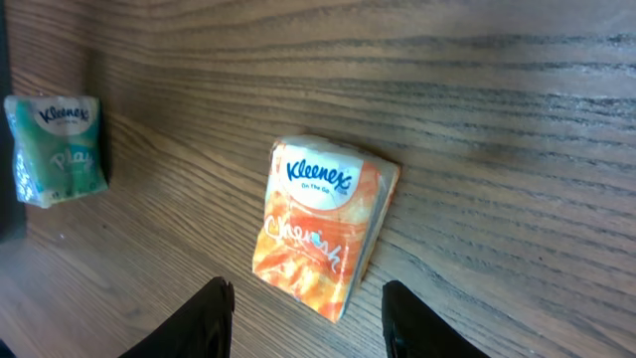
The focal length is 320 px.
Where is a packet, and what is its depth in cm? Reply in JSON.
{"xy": [332, 182], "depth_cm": 13.0}
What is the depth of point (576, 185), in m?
0.115
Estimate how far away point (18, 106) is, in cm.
20.1
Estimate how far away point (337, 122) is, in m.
0.155
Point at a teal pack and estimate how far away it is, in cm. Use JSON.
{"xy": [54, 122], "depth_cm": 21.3}
